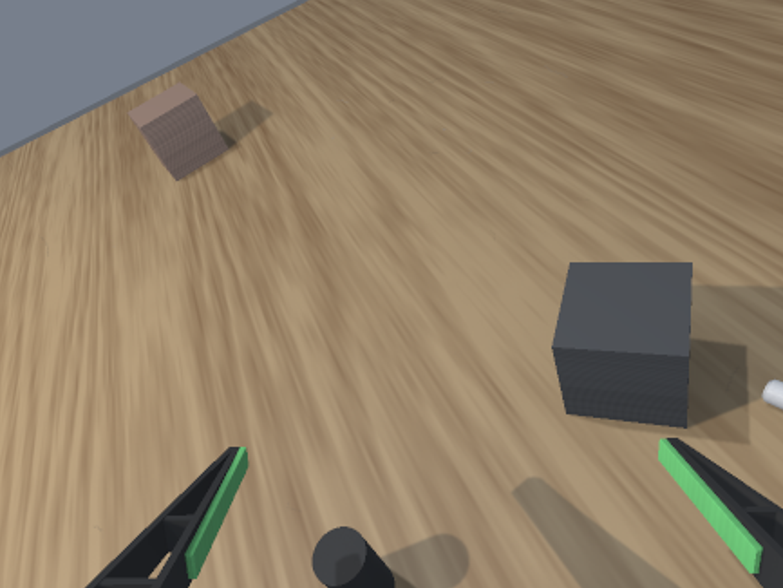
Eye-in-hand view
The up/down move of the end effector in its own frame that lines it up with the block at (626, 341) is 18 mm up.
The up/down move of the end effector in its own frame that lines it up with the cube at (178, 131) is 81 mm up.
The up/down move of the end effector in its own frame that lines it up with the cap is 40 mm down.
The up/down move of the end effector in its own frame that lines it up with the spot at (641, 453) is 20 mm down.
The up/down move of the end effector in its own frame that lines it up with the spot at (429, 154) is 66 mm up.
